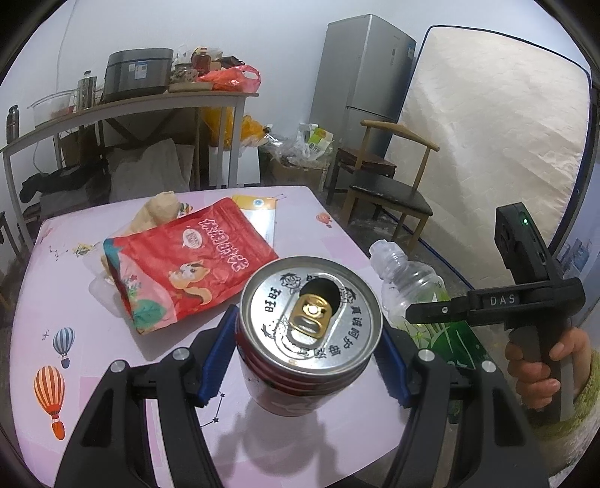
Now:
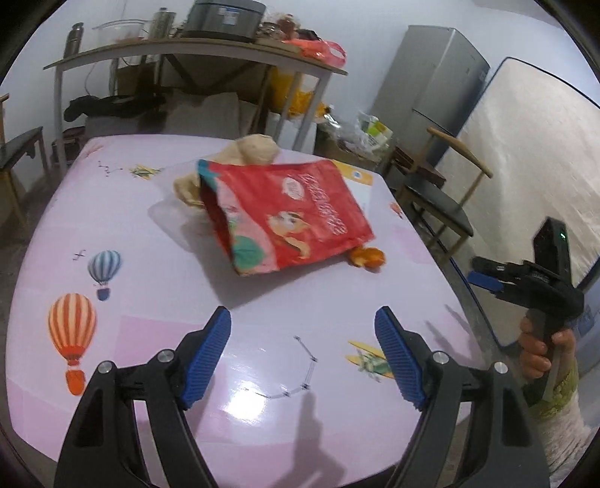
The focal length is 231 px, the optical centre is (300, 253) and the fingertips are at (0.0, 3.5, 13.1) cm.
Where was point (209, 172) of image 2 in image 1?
[113, 249]
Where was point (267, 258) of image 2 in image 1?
[168, 313]
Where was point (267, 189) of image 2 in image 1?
[168, 246]
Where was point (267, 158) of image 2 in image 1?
[171, 214]
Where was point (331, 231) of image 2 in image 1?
[233, 270]
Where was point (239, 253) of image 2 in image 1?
[139, 315]
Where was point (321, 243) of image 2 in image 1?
[223, 285]
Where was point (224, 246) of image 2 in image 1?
[129, 312]
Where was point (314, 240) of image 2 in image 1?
[215, 283]
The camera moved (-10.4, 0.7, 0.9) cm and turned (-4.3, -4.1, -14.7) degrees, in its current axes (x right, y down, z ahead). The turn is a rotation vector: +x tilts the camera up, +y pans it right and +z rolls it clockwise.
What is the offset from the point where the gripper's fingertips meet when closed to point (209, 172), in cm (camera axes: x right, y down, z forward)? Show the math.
Same point in image 1: (113, 249)
Lens distortion: too large to triangulate
Estimated depth ≈ 21.3 cm
Right of the camera ≈ -9.4 cm
Down from the camera ≈ -8.2 cm
From the fingertips = (right, down, depth) − fingertips = (-9.4, -8.2, 21.3) − (0.0, 3.5, 13.1) = (-9.4, -11.7, 8.2) cm
Between the fingers? no
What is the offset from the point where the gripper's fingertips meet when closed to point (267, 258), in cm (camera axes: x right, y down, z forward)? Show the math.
Same point in image 1: (168, 313)
Lens distortion: too large to triangulate
Estimated depth ≈ 21.5 cm
Right of the camera = (x − centre x) × depth / focal length = (267 − 300) × 21.5 / 231 = -3.1 cm
Down from the camera = (y − centre y) × depth / focal length = (258 − 253) × 21.5 / 231 = 0.5 cm
From the fingertips = (right, down, depth) − fingertips = (-3.1, 0.5, 21.5) − (0.0, 3.5, 13.1) = (-3.1, -3.0, 8.4) cm
Between the fingers? no
